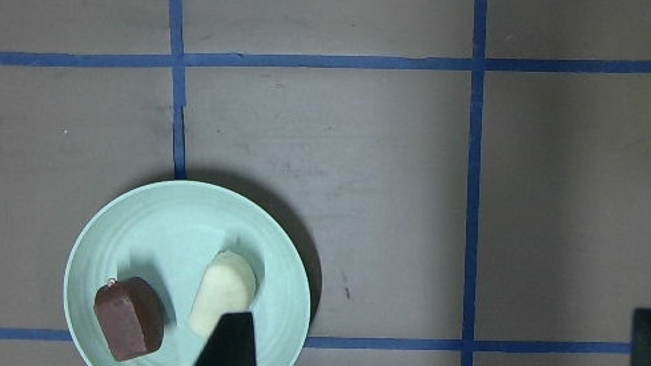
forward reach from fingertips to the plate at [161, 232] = 34.1 cm.
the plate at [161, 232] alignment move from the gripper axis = 20.2 cm left, 8.4 cm down.
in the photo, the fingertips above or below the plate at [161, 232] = Below.
